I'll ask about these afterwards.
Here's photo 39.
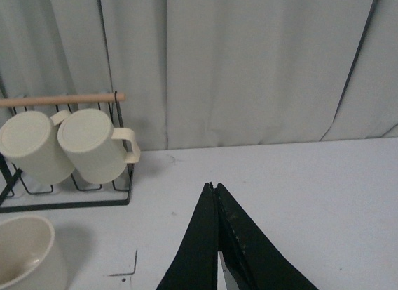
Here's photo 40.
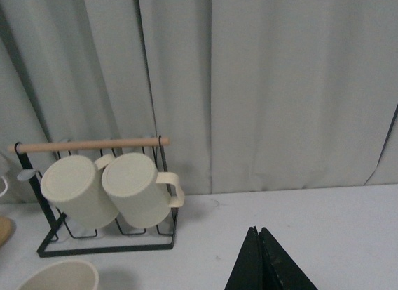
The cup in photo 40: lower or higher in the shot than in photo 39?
Lower
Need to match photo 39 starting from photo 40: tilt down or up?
Down
